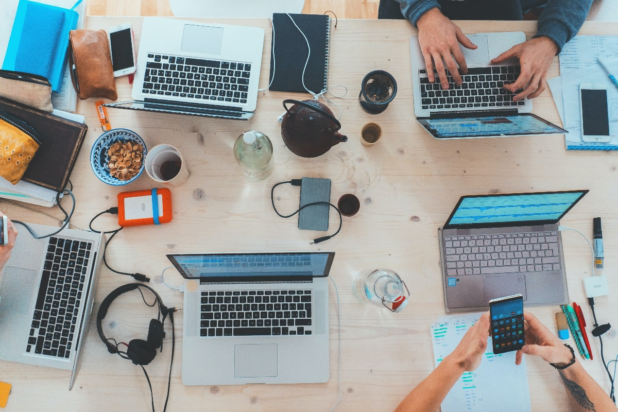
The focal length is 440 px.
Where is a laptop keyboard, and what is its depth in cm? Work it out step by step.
Location: (59, 297)
Edge pixels: (47, 354), (71, 240)
Size in the image = sqrt((71 - 47)**2 + (354 - 240)**2) = 116 px
Real size ~ 27.6 cm
Depth = focal length * real size / size in the image = 440 * 27.6 / 116 = 104.7 cm
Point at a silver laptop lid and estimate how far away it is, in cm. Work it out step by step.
Location: (253, 265)
Edge pixels: (174, 265), (331, 264)
Size in the image = sqrt((331 - 174)**2 + (265 - 264)**2) = 157 px
Real size ~ 35.9 cm
Depth = focal length * real size / size in the image = 440 * 35.9 / 157 = 100.6 cm
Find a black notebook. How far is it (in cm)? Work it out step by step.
Location: (298, 52)
Edge pixels: (296, 91), (303, 14)
Size in the image = sqrt((303 - 296)**2 + (91 - 14)**2) = 77 px
Real size ~ 20.8 cm
Depth = focal length * real size / size in the image = 440 * 20.8 / 77 = 118.9 cm
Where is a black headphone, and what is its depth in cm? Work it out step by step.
Location: (135, 345)
Edge pixels: (119, 287), (148, 363)
Size in the image = sqrt((148 - 119)**2 + (363 - 287)**2) = 81 px
Real size ~ 19.3 cm
Depth = focal length * real size / size in the image = 440 * 19.3 / 81 = 104.8 cm
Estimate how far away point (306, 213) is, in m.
1.11
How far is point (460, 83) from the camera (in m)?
1.12
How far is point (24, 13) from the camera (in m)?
1.12
